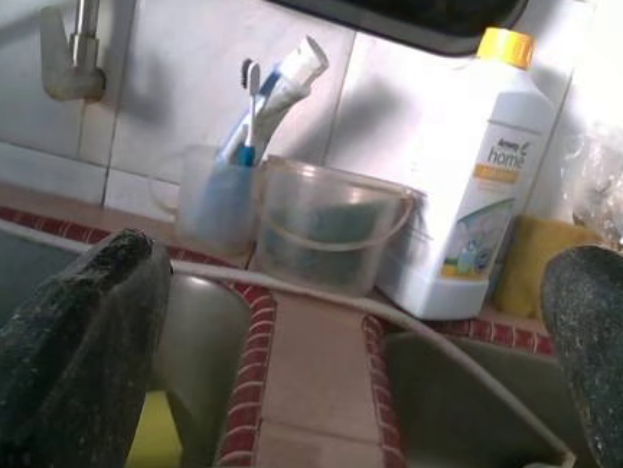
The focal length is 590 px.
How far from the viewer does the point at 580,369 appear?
0.088 metres

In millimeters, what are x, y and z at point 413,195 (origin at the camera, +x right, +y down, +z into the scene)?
(81, -30, 460)

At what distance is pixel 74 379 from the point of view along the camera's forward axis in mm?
64

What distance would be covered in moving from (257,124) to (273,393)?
21.8 cm

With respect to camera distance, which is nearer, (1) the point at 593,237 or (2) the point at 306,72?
(2) the point at 306,72

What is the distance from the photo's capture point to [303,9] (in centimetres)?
48.8

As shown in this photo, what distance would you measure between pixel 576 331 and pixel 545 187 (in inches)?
19.02

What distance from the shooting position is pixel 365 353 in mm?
390

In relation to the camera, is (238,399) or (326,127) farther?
(326,127)

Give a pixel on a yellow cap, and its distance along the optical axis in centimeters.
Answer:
(506,46), 43.2 centimeters

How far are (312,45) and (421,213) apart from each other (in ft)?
0.503

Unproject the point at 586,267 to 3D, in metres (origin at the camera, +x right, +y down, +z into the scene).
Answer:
(0.042, 0.005, 0.089)

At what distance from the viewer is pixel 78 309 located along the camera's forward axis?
0.233 ft

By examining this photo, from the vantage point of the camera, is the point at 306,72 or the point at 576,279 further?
the point at 306,72

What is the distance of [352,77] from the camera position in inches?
20.19

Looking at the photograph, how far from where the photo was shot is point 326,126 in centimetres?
52.5

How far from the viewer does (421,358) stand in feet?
1.548

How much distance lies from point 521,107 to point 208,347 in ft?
0.981
